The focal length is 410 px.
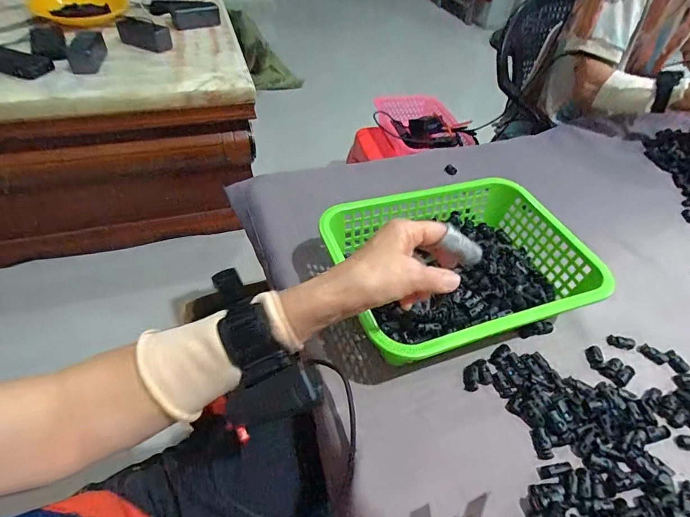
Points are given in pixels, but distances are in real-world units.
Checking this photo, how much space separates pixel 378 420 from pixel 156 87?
2.875 feet

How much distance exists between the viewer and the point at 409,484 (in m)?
0.370

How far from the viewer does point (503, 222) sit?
0.583m

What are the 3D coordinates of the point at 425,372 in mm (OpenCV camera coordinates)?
(88, 125, 445)

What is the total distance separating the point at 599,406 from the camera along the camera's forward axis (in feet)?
1.374

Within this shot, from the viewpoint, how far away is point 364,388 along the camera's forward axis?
429mm

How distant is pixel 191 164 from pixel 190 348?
34.52 inches

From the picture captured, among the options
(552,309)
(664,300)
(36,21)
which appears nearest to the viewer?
(552,309)

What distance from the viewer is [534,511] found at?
1.169 ft

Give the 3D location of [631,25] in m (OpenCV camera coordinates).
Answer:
(0.546, -0.444, 0.772)

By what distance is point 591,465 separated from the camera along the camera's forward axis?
0.386 m

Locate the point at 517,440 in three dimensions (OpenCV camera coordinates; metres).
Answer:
(0.170, 0.180, 0.401)

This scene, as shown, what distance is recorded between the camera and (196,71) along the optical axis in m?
0.973

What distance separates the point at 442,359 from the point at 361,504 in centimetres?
17.3

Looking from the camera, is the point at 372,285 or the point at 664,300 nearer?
the point at 372,285

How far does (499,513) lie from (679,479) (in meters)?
0.186

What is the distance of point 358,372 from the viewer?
0.438 metres

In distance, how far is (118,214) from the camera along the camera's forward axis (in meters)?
1.112

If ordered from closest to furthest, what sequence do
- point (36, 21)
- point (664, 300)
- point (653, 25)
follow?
point (664, 300), point (653, 25), point (36, 21)

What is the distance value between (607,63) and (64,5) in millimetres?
1348

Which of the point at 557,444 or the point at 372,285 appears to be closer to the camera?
the point at 372,285

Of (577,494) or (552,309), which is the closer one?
(577,494)

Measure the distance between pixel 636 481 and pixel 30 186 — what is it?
1.244 m
